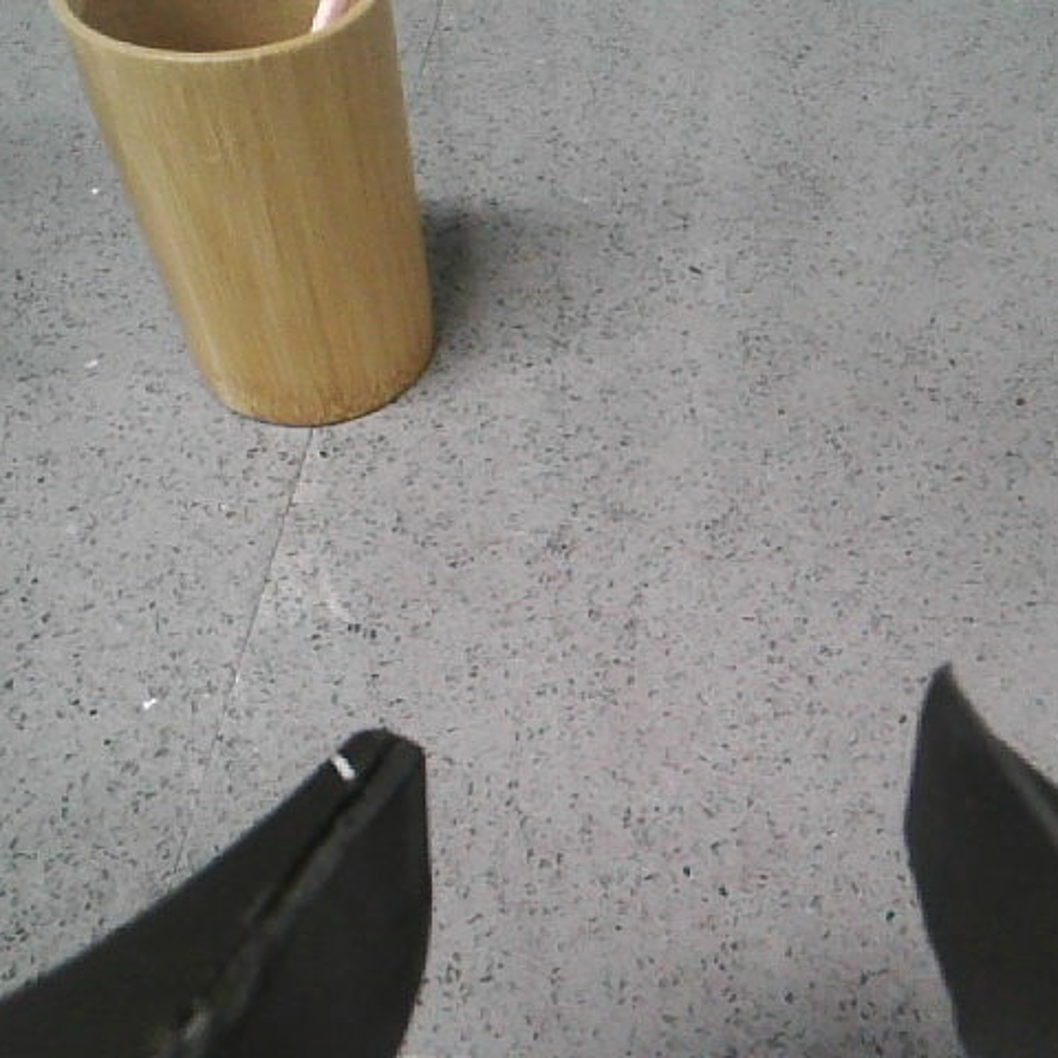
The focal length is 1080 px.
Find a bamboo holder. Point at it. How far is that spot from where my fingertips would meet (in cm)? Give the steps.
Where the fingertips would meet: at (669, 801), depth ~ 11.7 cm
Bamboo holder: at (263, 210), depth ~ 28.6 cm
Ahead = object depth - fingertip depth = 28.6 - 11.7 = 16.9 cm
Right of the fingertips ~ -10.2 cm
Down from the fingertips ~ -10.9 cm
Straight-line distance = sqrt(ahead**2 + right**2 + down**2) = sqrt(16.9**2 + (-10.2)**2 + (-10.9)**2) = 22.5 cm
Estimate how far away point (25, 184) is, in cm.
42.4
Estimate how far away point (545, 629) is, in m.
0.315
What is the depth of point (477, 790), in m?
0.287
